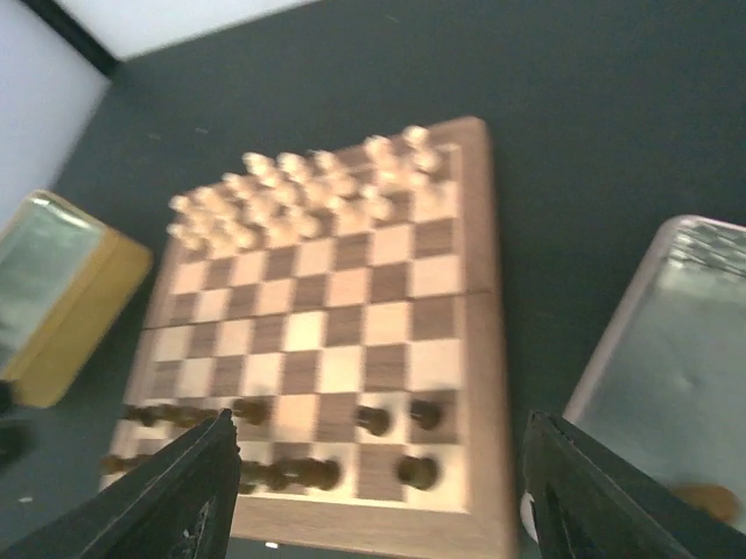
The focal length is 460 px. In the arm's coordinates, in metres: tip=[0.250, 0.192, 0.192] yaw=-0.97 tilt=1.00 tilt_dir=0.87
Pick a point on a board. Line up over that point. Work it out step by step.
Board: at (377, 313)
Where the gripper would land: (504, 490)
Error right in the image ≈ -0.067 m
Error up in the image ≈ 0.107 m
Image right, in the arm's axes = (cos(yaw), sin(yaw)) = (cos(-0.97), sin(-0.97)) = (0.565, -0.825)
Image up, in the arm's axes = (-sin(yaw), cos(yaw)) = (0.825, 0.565)
Move = error right * image right + error up * image up = -0.067 * (0.565, -0.825) + 0.107 * (0.825, 0.565) = (0.050, 0.116) m
Target = tip + move = (0.250, 0.192) + (0.050, 0.116) = (0.300, 0.308) m
Distance to move = sqrt(0.050^2 + 0.116^2) = 0.126 m
Lined up already (within 0.02 m)? 0.126 >= 0.02, so no
